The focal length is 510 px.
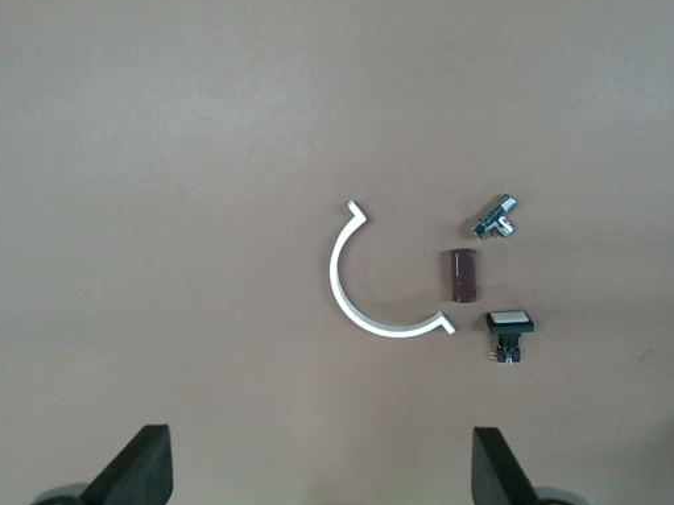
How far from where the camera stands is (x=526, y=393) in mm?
640

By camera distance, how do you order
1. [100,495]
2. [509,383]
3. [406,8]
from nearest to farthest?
[100,495] → [406,8] → [509,383]

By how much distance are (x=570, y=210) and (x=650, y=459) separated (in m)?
0.350

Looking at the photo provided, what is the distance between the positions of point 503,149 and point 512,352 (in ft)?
0.802

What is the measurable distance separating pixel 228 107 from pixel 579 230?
0.441m

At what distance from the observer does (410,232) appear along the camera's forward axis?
0.616 meters

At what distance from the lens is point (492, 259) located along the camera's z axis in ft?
2.014

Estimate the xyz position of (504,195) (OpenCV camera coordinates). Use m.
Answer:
(0.198, -0.067, 0.599)

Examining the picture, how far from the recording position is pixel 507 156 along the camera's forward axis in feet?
1.942

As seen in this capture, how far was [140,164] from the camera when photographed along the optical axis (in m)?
0.628

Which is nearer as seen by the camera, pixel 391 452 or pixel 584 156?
pixel 584 156

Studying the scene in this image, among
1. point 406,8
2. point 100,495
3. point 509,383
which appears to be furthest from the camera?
point 509,383

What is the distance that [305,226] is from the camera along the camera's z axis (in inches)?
24.62

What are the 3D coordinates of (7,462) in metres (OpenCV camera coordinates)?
(-0.460, 0.293, 0.717)

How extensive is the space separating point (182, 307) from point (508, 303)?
40.9 cm

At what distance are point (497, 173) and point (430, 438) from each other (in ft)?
1.147

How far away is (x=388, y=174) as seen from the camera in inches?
23.88

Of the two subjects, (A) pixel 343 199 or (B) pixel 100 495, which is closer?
(B) pixel 100 495

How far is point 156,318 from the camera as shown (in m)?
0.662

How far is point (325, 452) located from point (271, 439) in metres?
0.074

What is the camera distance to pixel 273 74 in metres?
0.597

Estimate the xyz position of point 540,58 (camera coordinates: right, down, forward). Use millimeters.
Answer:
(229, -219, 570)
